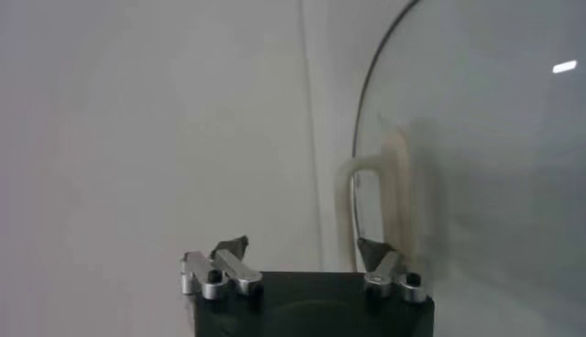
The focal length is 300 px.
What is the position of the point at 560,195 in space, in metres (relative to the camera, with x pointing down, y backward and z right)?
(0.009, -0.129, 0.116)

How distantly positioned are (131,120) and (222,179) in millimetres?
175

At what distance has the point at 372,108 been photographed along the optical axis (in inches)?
11.09

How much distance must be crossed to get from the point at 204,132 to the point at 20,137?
10.98 inches

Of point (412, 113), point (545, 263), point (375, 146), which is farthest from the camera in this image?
point (375, 146)

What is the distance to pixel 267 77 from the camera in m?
0.52

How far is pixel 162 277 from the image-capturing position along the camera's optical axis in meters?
0.51

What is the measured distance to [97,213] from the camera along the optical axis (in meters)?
0.49

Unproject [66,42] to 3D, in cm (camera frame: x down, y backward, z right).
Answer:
(-20.7, -47.3, -35.9)

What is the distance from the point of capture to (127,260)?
1.627 ft

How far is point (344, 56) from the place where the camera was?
1.148ft

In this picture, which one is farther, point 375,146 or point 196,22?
point 196,22

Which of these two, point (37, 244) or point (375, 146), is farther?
point (37, 244)

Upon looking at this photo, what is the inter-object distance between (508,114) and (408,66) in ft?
0.30

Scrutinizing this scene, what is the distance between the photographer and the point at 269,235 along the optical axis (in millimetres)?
531

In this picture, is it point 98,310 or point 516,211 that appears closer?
point 516,211

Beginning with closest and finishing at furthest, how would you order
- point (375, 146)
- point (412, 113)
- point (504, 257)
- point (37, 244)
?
point (504, 257) → point (412, 113) → point (375, 146) → point (37, 244)

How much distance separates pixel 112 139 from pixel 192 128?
0.422 feet

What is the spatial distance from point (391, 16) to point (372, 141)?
4.23 inches

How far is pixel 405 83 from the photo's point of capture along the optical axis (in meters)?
0.23

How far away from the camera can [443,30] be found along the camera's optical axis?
186 mm

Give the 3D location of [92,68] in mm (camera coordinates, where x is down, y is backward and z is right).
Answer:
(-169, -481, -321)

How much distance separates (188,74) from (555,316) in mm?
524
